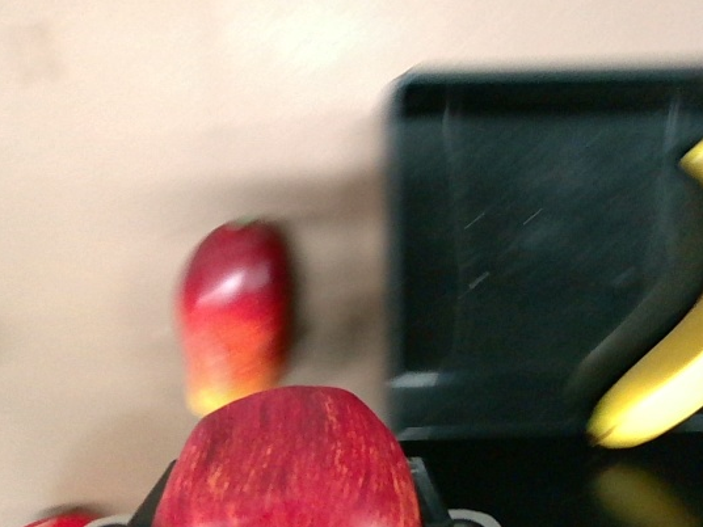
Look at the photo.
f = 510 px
Could you work out the distance between the spot at pixel [585, 410] and the spot at pixel [548, 130] (cm)? Answer in a sentence. The actual distance between the spot at pixel [585, 410] and the spot at pixel [548, 130] is close to 19.1 centimetres.
Is the distance from the camera to the spot at pixel [548, 130] smaller than the distance from the camera to the spot at pixel [328, 454]? No
what is distance of the spot at pixel [631, 134] to the camera
(in cm) Answer in a sentence. From the look of it, the spot at pixel [631, 134] is 29.7 centimetres from the camera.
What's the distance from my viewpoint to the spot at pixel [479, 226] (cm)? Answer in a sentence. From where the picture was taken, the spot at pixel [479, 226] is about 30.9 centimetres away.
The spot at pixel [585, 410] vs the spot at pixel [488, 157], which is nearer the lens? Answer in a sentence. Between the spot at pixel [585, 410] and the spot at pixel [488, 157], the lens is nearest to the spot at pixel [488, 157].
